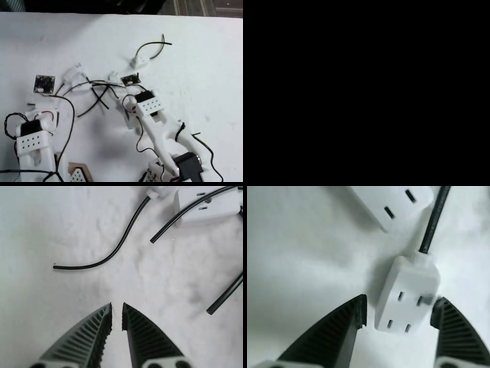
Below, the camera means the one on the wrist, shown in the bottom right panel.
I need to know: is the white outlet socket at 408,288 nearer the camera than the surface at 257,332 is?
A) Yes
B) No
A) Yes

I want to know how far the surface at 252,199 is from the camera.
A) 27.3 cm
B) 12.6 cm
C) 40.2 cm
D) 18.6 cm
B) 12.6 cm

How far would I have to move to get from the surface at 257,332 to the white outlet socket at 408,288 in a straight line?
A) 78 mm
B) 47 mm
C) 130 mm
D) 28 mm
C) 130 mm

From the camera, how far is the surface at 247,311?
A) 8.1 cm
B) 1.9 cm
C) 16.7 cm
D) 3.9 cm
C) 16.7 cm

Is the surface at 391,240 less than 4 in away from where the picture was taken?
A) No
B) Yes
A) No

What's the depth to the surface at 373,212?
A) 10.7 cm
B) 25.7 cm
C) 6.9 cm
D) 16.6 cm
A) 10.7 cm

